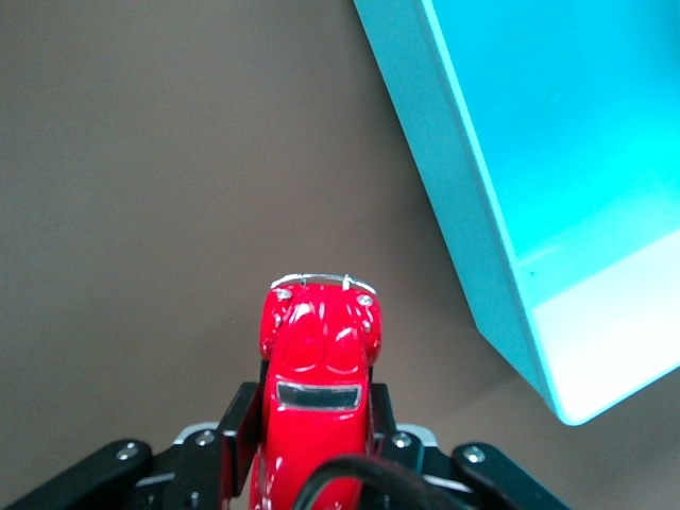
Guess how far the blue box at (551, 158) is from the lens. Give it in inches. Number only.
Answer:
11.5
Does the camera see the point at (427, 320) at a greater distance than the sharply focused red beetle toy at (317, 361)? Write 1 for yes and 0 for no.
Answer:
1
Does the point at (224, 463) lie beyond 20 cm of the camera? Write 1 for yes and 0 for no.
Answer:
0
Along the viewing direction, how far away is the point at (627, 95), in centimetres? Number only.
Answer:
29.5
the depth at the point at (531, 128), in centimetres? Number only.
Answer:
28.2
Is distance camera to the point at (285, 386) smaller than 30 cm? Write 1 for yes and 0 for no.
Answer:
1
